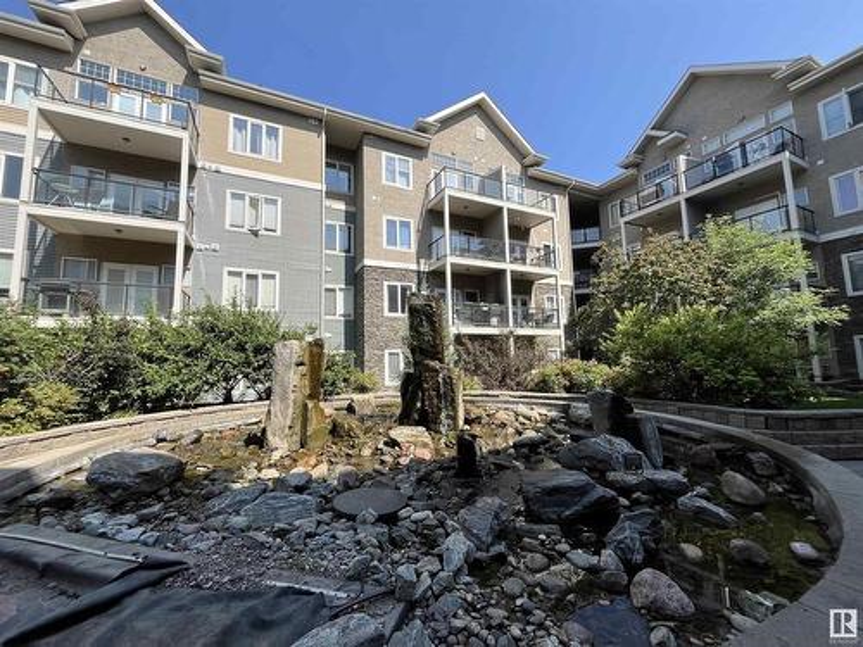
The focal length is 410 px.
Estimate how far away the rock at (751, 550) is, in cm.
334.8
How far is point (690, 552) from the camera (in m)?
3.480
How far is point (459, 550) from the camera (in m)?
3.305
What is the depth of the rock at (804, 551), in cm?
332.0
